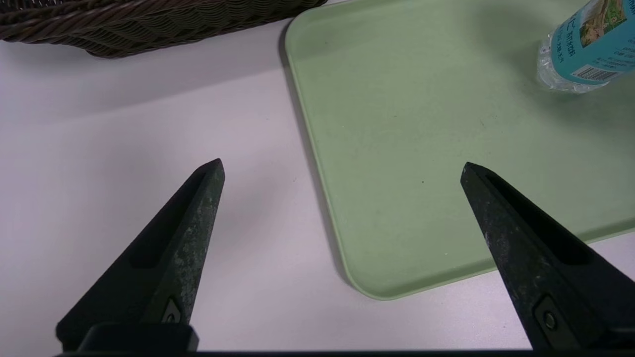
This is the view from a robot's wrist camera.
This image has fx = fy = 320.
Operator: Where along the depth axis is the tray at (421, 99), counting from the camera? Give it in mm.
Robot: 296 millimeters
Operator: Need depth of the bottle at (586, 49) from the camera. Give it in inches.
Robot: 9.7 inches
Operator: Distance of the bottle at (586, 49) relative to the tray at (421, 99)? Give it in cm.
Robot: 12.6 centimeters
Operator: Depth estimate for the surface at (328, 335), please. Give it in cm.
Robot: 26.5 centimeters
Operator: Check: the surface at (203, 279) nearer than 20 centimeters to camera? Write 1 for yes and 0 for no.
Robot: 0
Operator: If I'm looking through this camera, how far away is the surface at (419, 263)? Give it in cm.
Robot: 27.3 centimeters
